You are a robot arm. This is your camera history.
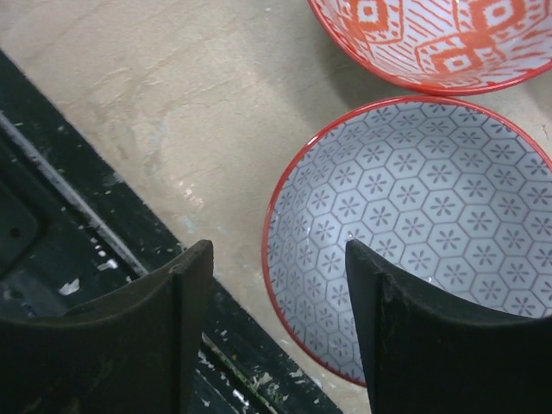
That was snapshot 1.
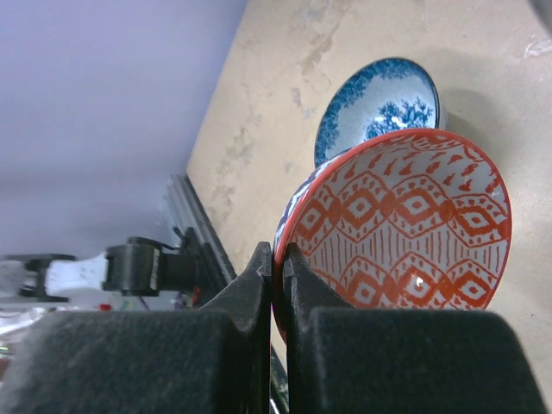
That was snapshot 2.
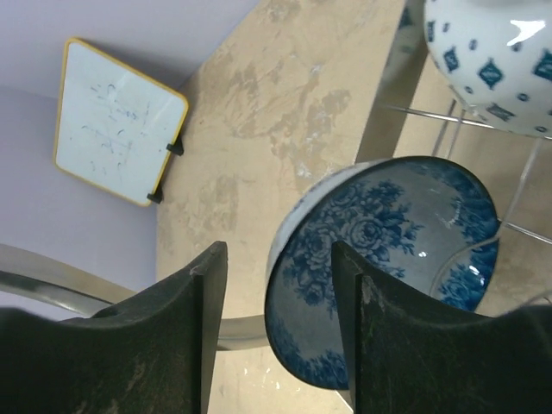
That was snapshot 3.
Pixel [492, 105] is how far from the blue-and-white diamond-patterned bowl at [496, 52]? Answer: 2.3 cm
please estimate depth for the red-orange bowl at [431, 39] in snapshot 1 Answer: 15.7 cm
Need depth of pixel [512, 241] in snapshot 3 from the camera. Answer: 19.2 cm
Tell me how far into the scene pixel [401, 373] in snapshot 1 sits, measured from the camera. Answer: 8.3 cm
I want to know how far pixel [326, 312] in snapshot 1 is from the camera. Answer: 15.8 cm
